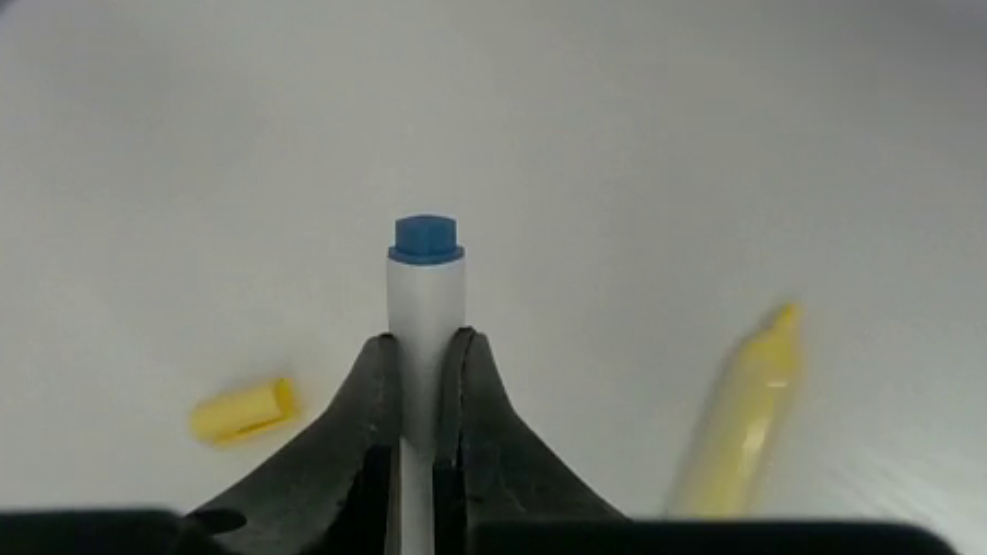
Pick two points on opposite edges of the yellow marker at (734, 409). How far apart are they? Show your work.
Actual span ≈ 2.4 cm
Opposite edges: (708, 399), (777, 427)
Span in the image = √((777 − 708)² + (427 − 399)²) = 74 px
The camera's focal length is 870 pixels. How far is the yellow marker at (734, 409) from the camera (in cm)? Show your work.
Depth = focal length × actual span ÷ span in the image = 870 × 2.4 ÷ 74 = 28.2 cm
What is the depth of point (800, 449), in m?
0.297
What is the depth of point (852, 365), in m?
0.302
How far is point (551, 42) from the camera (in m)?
0.376
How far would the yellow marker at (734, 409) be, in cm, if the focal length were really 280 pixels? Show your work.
Depth = focal length × actual span ÷ span in the image = 280 × 2.4 ÷ 74 = 9.1 cm
